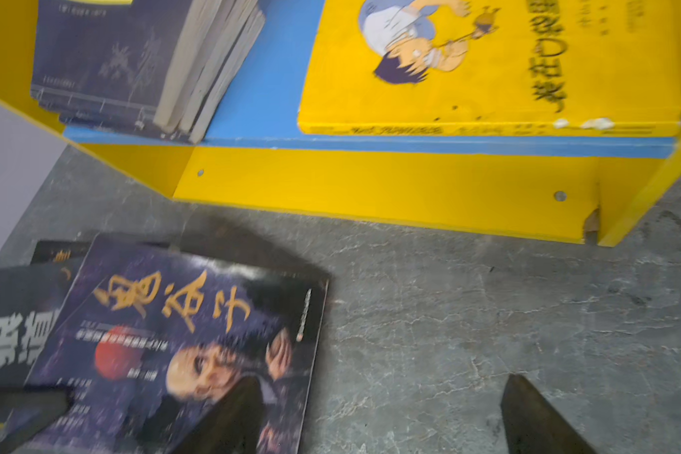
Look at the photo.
To list the dark portrait book near x=173, y=324 after the yellow cartoon book near x=510, y=31 when naming things across the image from one edge to the other, which edge, left or right, do you begin at?
right
Discarding the one that sits higher in the picture, which of the dark portrait book near x=173, y=324 or the yellow cartoon book near x=510, y=31 is kept?
the dark portrait book
If this photo were printed on thin paper and viewed from the printed side, on which side would the yellow cartoon book near x=510, y=31 be: left or right?
right
In a depth image where larger numbers mean farther from the camera, which would have the smaller value, the yellow cartoon book near x=510, y=31 or the dark portrait book near x=173, y=324?
the yellow cartoon book
Would the yellow cartoon book near x=510, y=31 lead if the yellow cartoon book near x=510, y=31 and the dark portrait book near x=173, y=324 got reeled in toward the camera together?
yes
